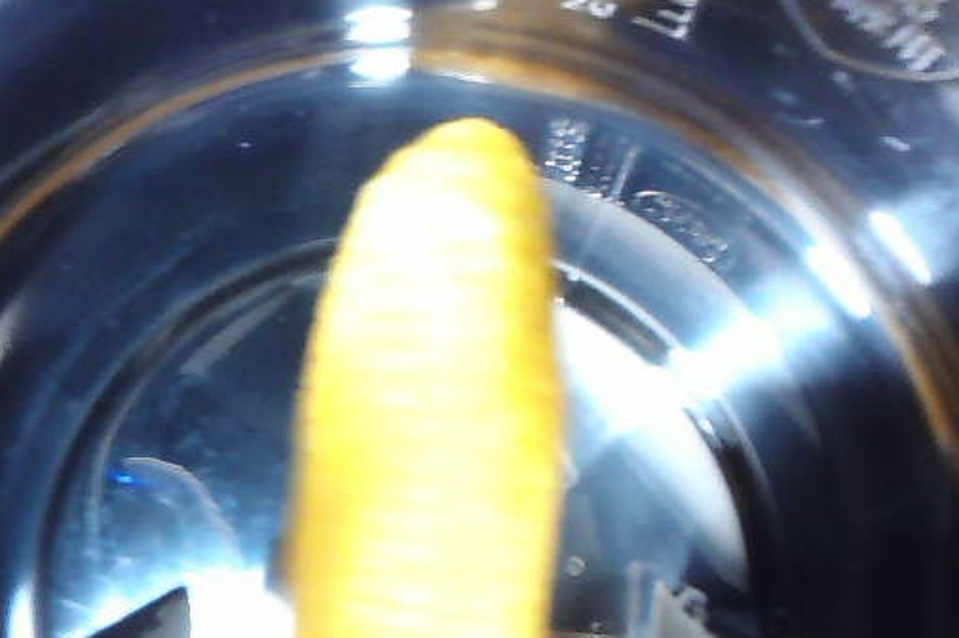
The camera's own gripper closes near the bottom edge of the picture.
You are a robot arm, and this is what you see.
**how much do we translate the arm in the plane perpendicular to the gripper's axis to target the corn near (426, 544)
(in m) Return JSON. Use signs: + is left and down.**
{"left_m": 0.001, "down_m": -0.027}

